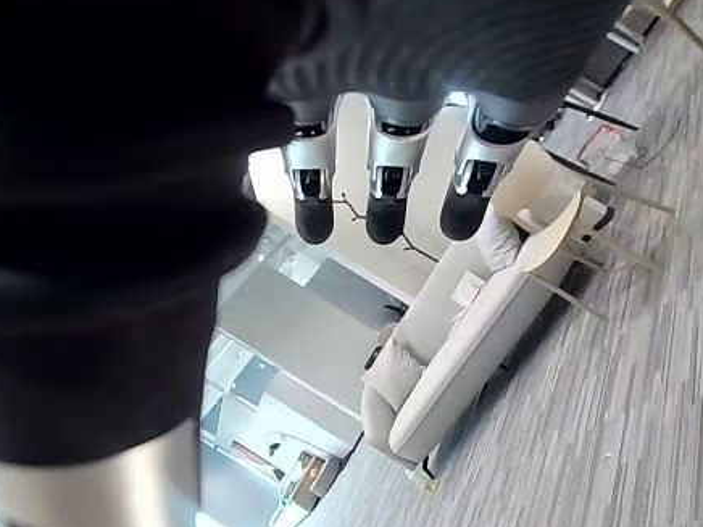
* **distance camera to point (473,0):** 7.4 centimetres.
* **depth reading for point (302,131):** 14.1 centimetres.
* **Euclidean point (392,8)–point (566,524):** 179.7 centimetres.
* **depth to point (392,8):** 7.3 centimetres.
